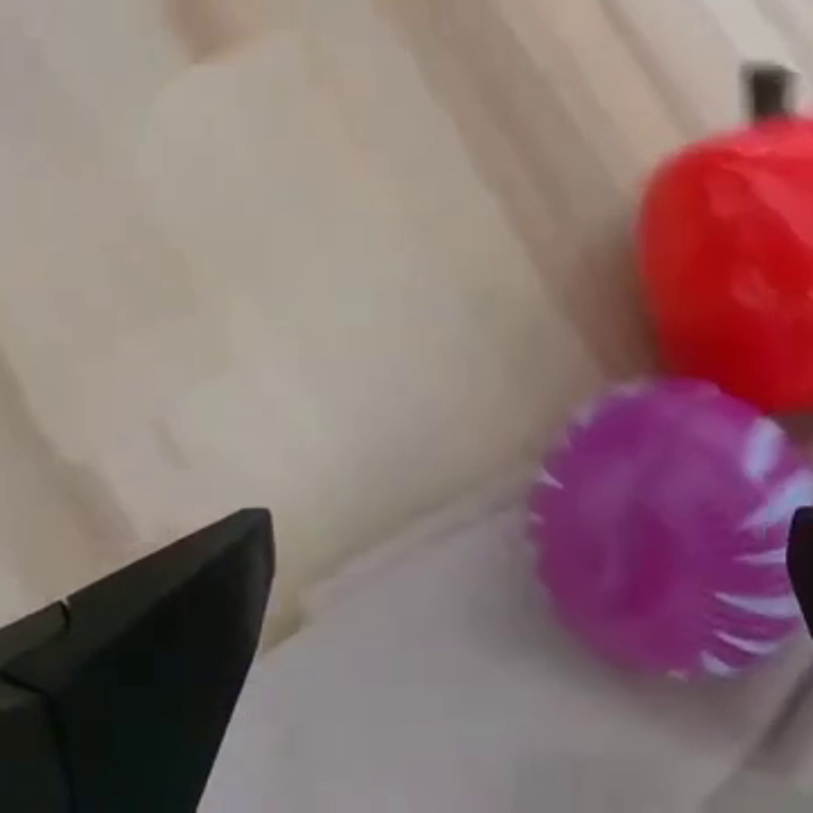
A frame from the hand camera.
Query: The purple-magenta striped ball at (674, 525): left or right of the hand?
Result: right
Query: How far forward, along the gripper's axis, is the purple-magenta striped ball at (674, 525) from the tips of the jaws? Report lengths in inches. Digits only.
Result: 0.5
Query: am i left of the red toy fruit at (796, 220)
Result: yes
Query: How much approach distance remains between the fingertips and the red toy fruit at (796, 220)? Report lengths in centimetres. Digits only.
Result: 3.7
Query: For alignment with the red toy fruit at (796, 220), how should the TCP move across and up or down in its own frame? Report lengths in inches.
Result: 1.8 to the right / 1.7 up
